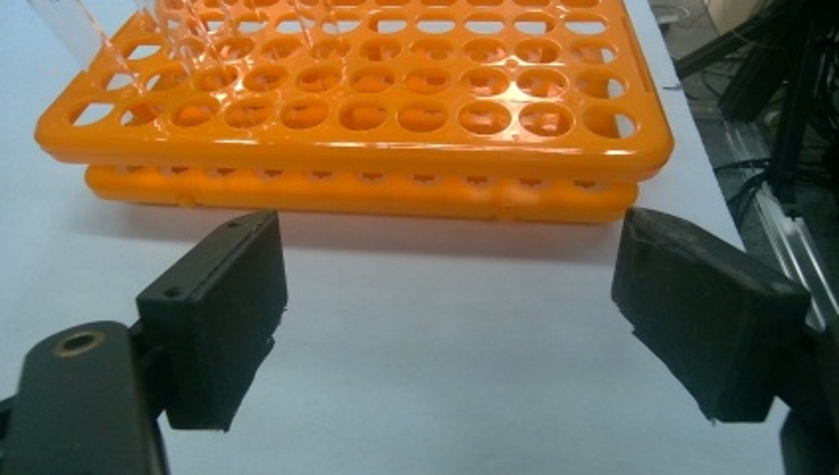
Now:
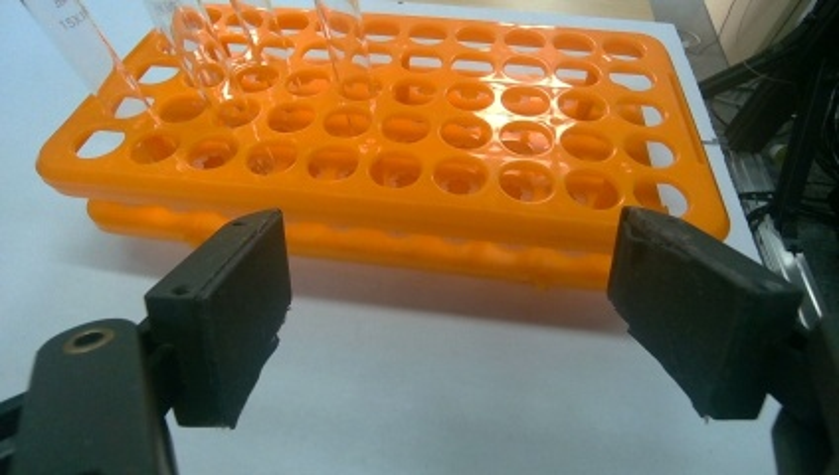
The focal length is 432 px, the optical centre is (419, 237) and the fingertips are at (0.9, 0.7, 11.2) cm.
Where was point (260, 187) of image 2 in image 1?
[239, 139]
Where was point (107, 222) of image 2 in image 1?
[104, 188]
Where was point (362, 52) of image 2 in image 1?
[331, 20]
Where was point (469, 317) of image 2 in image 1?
[444, 254]
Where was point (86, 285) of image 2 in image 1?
[86, 252]
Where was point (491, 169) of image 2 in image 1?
[452, 109]
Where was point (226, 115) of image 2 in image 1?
[207, 82]
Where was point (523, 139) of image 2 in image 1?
[483, 83]
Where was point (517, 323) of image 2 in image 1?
[489, 256]
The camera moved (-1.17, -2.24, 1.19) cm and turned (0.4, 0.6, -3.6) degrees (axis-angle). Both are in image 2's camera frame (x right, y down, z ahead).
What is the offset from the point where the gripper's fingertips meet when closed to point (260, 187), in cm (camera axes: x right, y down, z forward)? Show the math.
Same point in image 1: (239, 139)
Lens distortion: small
Without the rotation = (239, 139) rotated by (-0.4, -0.6, 3.6) degrees = (240, 130)
Disparity in y = 130 − 187 = -57 px
Pixels from centre = 130 − 237 = -107 px
Depth = (focal length × move down − pixels from centre × move ahead) ÷ disparity = (432 × (-2.24) − (-107) × 1.19) ÷ (-57) = (-967.68 − (-127.33)) ÷ (-57) = -840.35 ÷ (-57) = 14.7 cm
Right of the camera = (x − centre x) × depth ÷ focal length = (260 − 419) × 14.7 ÷ 432 = -5.4 cm
Down from the camera = (y − centre y) × depth ÷ focal length = (187 − 237) × 14.7 ÷ 432 = -1.7 cm
From the fingertips = (right, down, depth) − fingertips = (-5.4, -1.7, 14.7) − (0.9, 0.7, 11.2) = (-6.3, -2.4, 3.5) cm
Between the fingers? no
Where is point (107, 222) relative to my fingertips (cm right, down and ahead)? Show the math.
Same point in image 1: (104, 188)
Lens distortion: small
Without the rotation = (104, 188) rotated by (-0.4, -0.6, 3.6) degrees = (101, 171)
Disparity in y = 171 − 222 = -51 px
Pixels from centre = 171 − 237 = -66 px
Depth = (focal length × move down − pixels from centre × move ahead) ÷ disparity = (432 × (-2.24) − (-66) × 1.19) ÷ (-51) = (-967.68 − (-78.54)) ÷ (-51) = -889.14 ÷ (-51) = 17.4 cm
Right of the camera ≈ -12.7 cm
Down from the camera ≈ -0.6 cm
From the fingertips = (right, down, depth) − fingertips = (-12.7, -0.6, 17.4) − (0.9, 0.7, 11.2) = (-13.6, -1.3, 6.2) cm
Between the fingers? no
